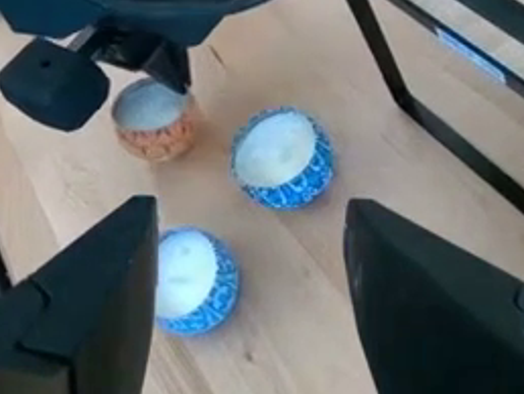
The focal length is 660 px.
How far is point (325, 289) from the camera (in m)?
0.38
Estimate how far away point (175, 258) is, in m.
0.40
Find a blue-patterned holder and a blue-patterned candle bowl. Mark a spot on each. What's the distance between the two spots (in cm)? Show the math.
Blue-patterned holder: at (301, 189), depth: about 39.4 cm
Blue-patterned candle bowl: at (283, 155), depth: about 40.9 cm
Gap in the image plane: about 2.2 cm
Depth gap = 40.9 - 39.4 = 1.5 cm
Straight-line distance = sqrt(gap in the image plane^2 + depth gap^2) = sqrt(2.2^2 + 1.5^2) = 2.7 cm
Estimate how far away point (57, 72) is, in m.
0.39
